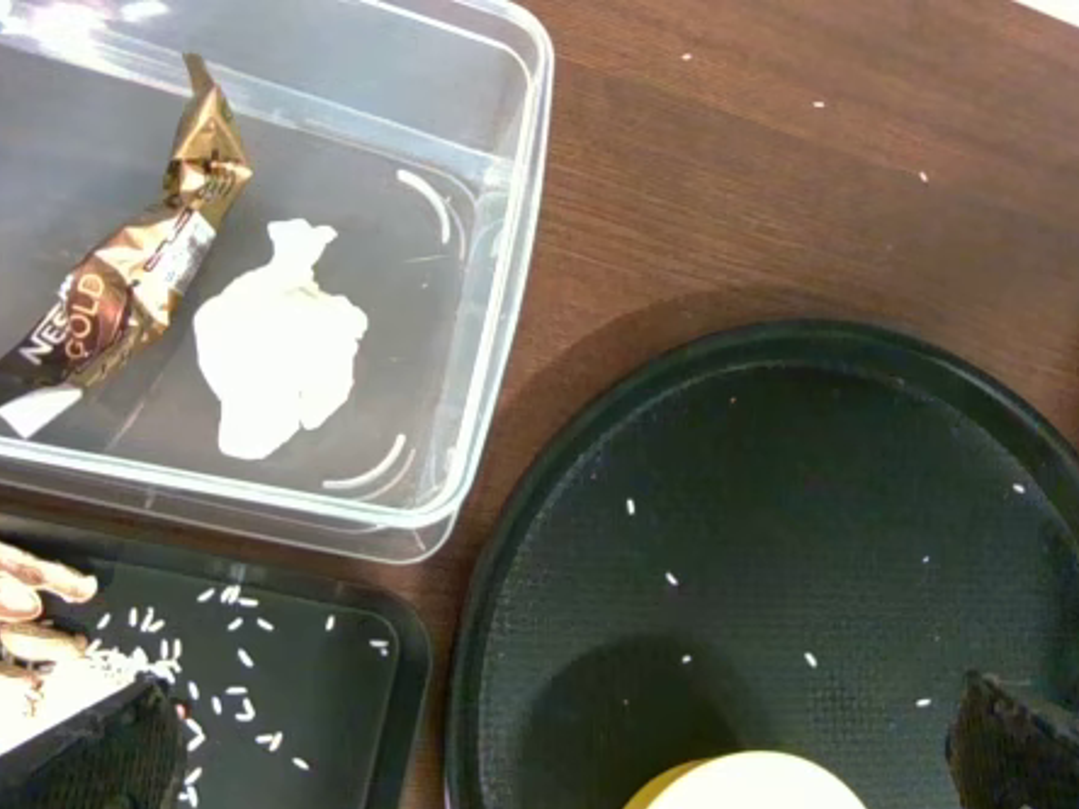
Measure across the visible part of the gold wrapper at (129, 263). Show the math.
Physical size ≈ 14.0 cm
Opposite edges: (20, 431), (230, 109)
Apparent size = sqrt((230 - 20)^2 + (431 - 109)^2) = 384 px
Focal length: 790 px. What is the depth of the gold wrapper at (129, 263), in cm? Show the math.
Distance = focal length * physical size / apparent size = 790 * 14.0 / 384 = 28.8 cm
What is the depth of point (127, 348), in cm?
29.3
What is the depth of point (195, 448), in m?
0.315
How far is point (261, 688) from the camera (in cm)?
30.5
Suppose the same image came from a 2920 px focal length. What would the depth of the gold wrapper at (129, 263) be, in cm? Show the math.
Distance = focal length * physical size / apparent size = 2920 * 14.0 / 384 = 106.5 cm
